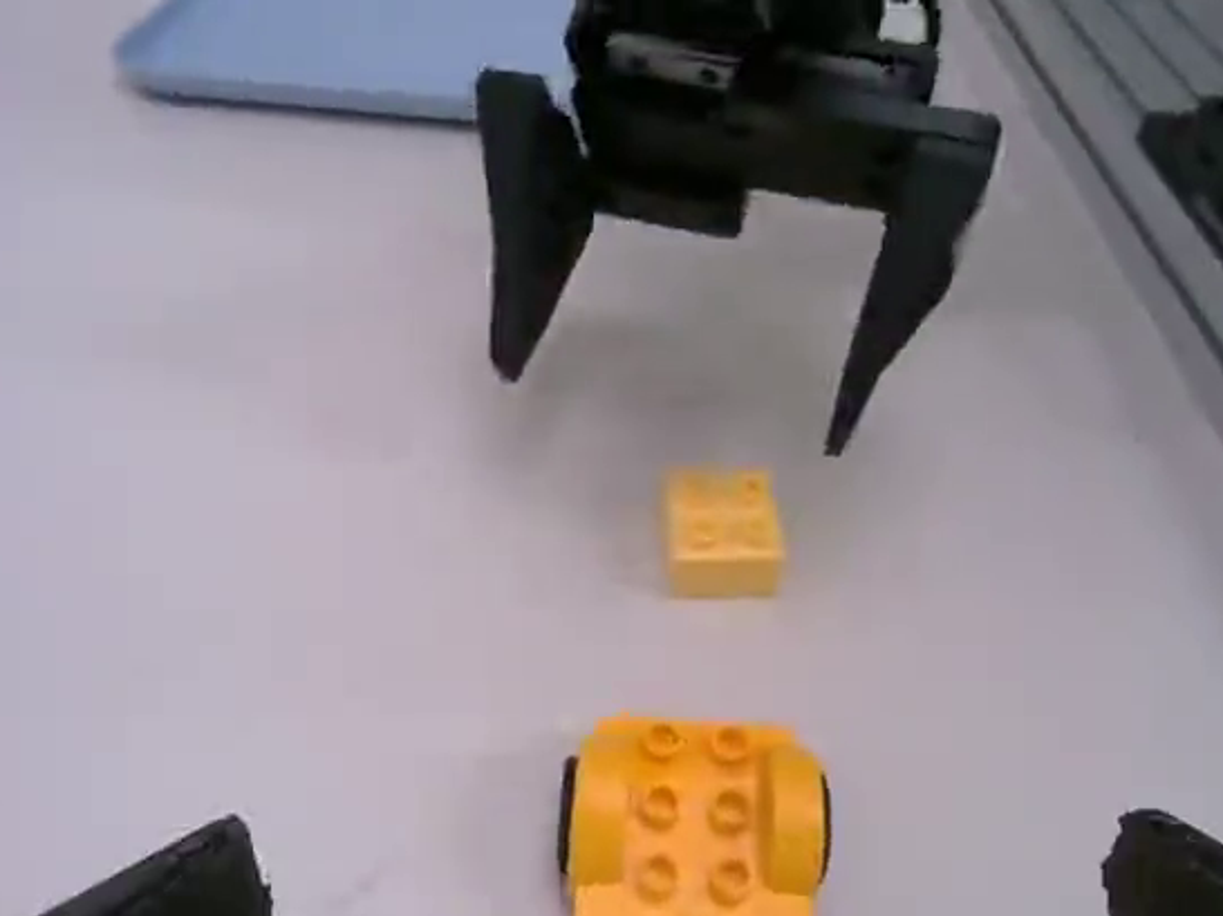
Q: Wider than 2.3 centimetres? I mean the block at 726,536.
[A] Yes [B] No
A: [A] Yes
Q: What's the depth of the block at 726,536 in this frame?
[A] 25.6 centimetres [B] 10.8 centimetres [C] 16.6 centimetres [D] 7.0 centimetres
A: [A] 25.6 centimetres
